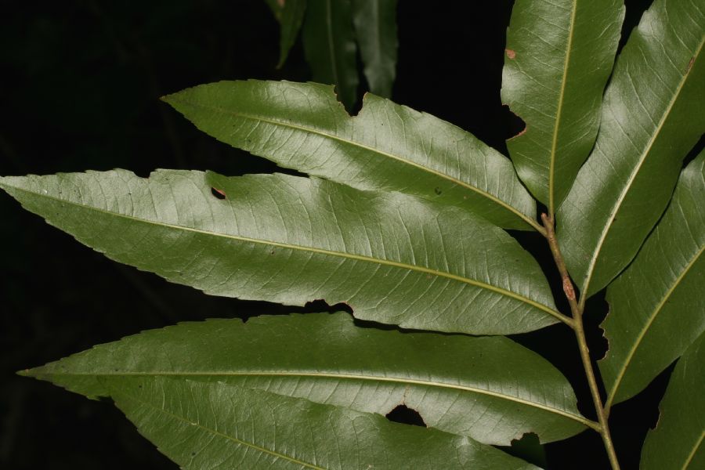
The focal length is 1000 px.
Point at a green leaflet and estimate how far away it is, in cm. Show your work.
Pixel: (349, 372)
Edge pixels: (28, 372), (573, 395)
Size in pixels = √((573 − 28)² + (395 − 372)²) = 545 px
True size ≈ 12.7 cm
Depth = focal length × true size ÷ size in pixels = 1000 × 12.7 ÷ 545 = 23.3 cm
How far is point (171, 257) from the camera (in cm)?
22.8
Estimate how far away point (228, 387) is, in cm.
22.4
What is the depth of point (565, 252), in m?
0.244
